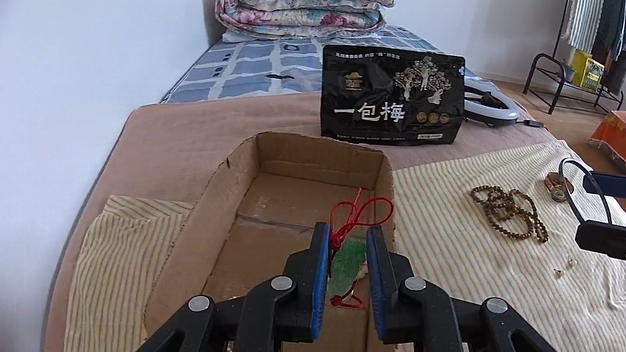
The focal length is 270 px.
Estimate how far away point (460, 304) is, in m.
0.072
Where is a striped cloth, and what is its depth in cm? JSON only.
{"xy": [433, 218], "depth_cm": 31.5}
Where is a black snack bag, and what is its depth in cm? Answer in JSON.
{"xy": [380, 95], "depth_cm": 40.4}
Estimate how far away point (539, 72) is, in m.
1.818
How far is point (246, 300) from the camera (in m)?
0.069
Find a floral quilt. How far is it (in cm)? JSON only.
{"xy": [305, 1], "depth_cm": 94.4}
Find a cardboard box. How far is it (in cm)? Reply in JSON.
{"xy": [259, 208], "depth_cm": 29.4}
